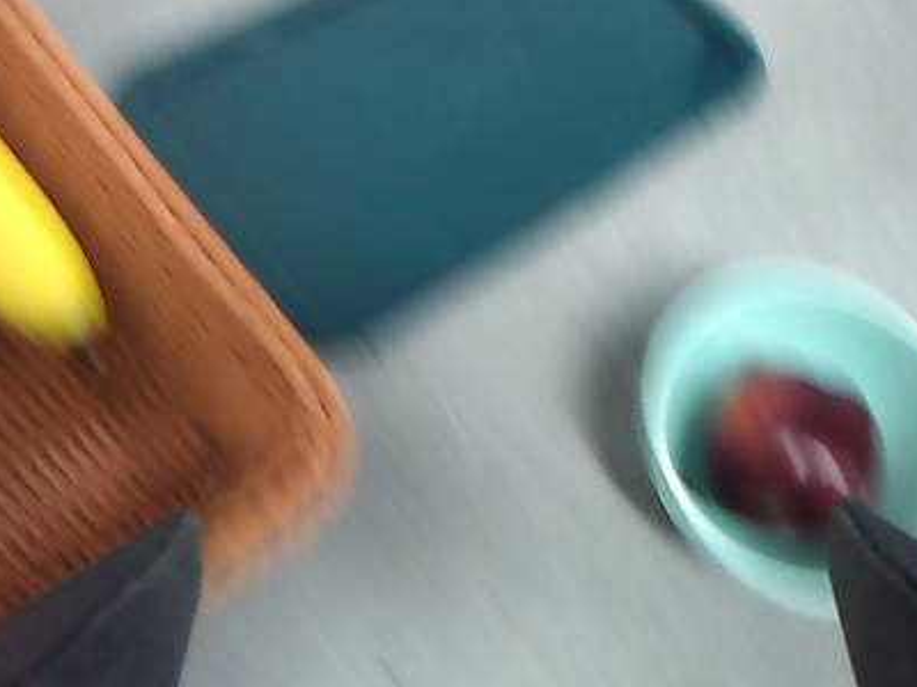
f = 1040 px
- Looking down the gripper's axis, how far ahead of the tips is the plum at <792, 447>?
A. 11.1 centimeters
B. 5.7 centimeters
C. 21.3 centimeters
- C
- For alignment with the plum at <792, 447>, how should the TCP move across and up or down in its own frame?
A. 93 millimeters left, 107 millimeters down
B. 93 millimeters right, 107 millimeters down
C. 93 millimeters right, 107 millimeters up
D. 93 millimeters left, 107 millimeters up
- B
